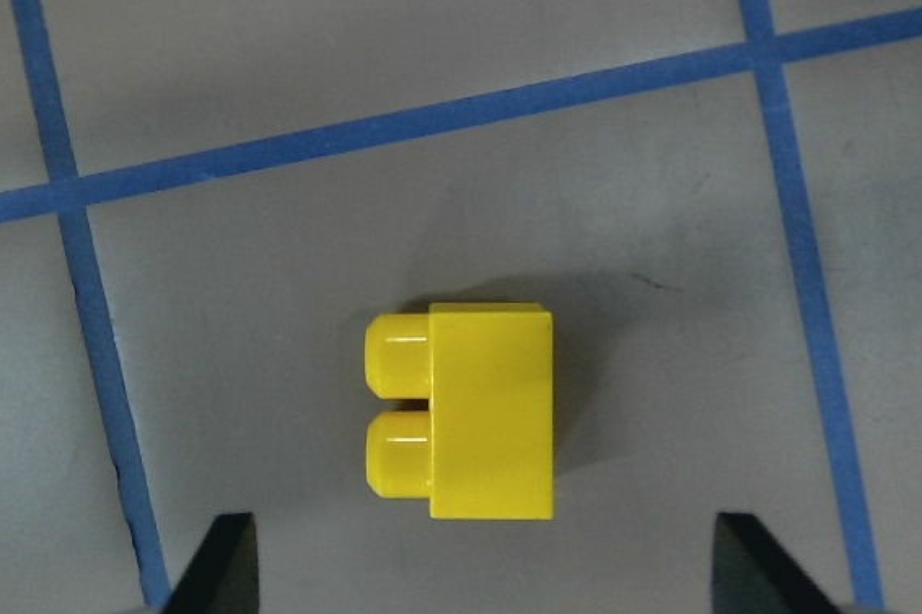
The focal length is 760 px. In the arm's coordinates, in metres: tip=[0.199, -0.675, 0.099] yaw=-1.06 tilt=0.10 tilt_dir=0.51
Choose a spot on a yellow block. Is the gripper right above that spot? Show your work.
Yellow block: pixel (473, 451)
Where the gripper would land: (476, 448)
Error right in the image ~ -0.001 m
Error up in the image ~ -0.002 m
Image right, in the arm's axes = (cos(yaw), sin(yaw)) = (cos(-1.06), sin(-1.06)) = (0.489, -0.872)
Image up, in the arm's axes = (-sin(yaw), cos(yaw)) = (0.872, 0.489)
Move = error right * image right + error up * image up = -0.001 * (0.489, -0.872) + (-0.002) * (0.872, 0.489) = (-0.002, 0.000) m
Goal = tip + move = (0.199, -0.675) + (-0.002, 0.000) = (0.197, -0.675) m
Distance to move = sqrt((-0.002)**2 + 0.000**2) = 0.002 m
Lined up (within 0.02 m)? 0.002 < 0.02, so yes
